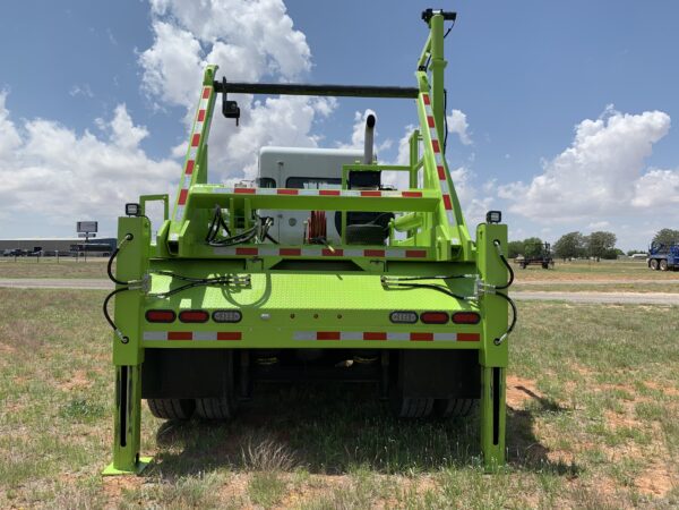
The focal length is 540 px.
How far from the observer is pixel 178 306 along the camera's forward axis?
3363mm

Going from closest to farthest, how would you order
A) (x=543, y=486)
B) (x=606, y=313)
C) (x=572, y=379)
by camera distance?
(x=543, y=486) < (x=572, y=379) < (x=606, y=313)

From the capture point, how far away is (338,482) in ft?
10.4

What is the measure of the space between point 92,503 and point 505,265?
2.72 metres

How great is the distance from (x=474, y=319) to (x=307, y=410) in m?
1.96

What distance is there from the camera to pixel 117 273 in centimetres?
331

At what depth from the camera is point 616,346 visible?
26.8 feet

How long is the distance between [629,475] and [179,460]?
2.86 meters

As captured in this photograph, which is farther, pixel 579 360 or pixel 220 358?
pixel 579 360

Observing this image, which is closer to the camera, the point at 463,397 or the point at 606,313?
the point at 463,397

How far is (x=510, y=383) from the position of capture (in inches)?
241

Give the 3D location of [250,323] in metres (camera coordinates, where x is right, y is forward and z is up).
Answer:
(-0.55, 3.35, -0.43)

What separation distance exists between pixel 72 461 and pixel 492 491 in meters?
2.64

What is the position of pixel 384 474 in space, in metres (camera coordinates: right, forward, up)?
(0.27, 3.31, -1.35)

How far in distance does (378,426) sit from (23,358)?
5.23m

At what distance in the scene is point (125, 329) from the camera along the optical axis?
3.28m

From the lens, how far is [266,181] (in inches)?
279

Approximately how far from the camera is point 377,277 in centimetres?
376

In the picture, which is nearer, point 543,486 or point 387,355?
point 543,486

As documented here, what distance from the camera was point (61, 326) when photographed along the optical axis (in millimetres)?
9703

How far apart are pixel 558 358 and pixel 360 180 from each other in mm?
3769

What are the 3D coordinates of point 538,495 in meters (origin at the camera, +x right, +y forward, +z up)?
(1.11, 3.02, -1.35)

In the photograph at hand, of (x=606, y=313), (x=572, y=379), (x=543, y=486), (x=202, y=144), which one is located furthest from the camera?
(x=606, y=313)
